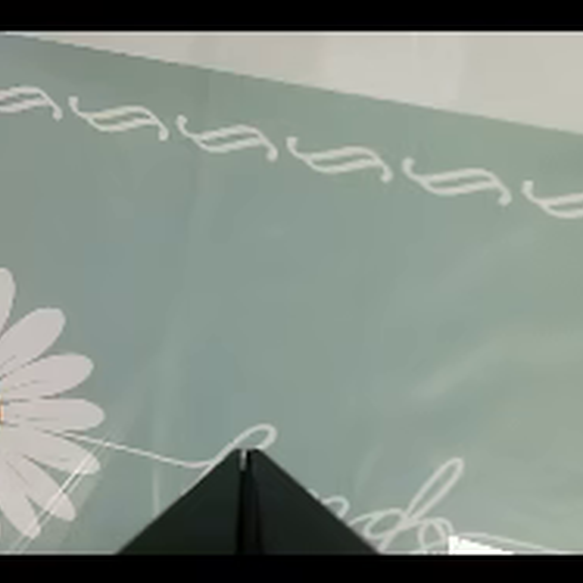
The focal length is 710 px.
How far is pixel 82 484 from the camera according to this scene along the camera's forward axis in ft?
0.90

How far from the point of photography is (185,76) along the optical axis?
0.23 metres

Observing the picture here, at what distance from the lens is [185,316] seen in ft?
0.82

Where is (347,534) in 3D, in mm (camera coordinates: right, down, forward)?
(11, 47, 138)

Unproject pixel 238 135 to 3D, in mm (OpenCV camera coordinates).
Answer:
(-17, -49, 229)

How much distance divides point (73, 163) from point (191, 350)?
0.249 ft

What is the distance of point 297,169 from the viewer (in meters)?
0.23

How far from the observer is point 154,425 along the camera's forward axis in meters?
0.26

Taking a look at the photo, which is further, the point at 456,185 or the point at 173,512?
the point at 456,185

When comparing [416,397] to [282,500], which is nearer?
[282,500]

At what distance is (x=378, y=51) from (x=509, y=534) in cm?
17.2

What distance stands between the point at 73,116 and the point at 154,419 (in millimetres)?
111

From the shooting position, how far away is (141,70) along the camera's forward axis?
22.7 cm

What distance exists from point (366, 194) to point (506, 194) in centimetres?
4.2

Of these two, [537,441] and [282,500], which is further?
[537,441]

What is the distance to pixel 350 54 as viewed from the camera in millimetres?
218

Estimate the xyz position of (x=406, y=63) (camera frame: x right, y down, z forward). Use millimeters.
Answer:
(33, -66, 217)

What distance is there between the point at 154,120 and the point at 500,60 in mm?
105

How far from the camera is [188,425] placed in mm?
262

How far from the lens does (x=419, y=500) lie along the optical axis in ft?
0.85

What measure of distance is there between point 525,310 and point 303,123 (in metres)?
0.09
